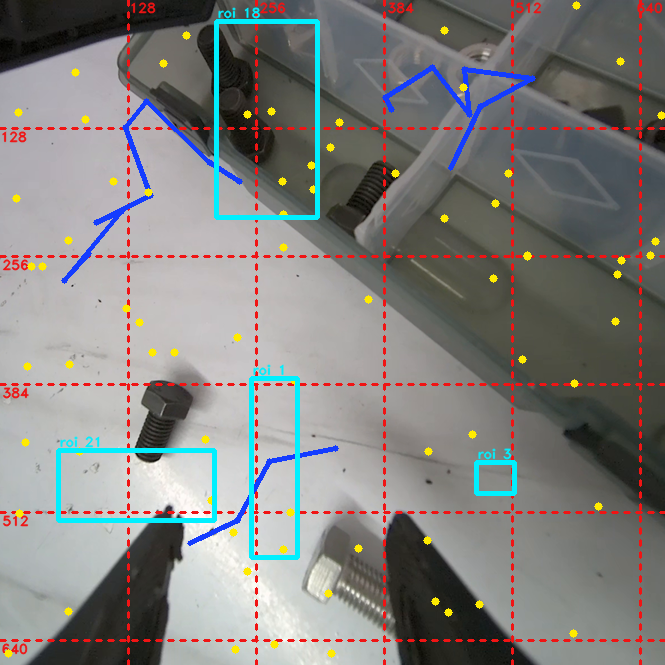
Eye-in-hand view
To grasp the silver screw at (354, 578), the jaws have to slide right.
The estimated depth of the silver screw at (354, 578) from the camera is 138 millimetres.
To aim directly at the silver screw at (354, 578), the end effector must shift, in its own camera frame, down.
